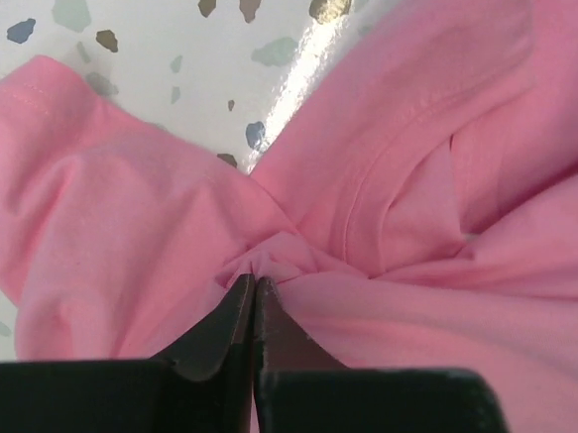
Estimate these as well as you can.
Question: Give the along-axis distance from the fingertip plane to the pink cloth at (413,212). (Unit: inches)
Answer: 1.5 in or so.

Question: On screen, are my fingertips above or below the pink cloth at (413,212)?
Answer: The fingertips appear below the pink cloth at (413,212) in the image.

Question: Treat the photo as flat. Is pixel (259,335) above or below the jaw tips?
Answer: Pixel (259,335) appears below the jaw tips in the photo.

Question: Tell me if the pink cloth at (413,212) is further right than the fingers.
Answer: Yes

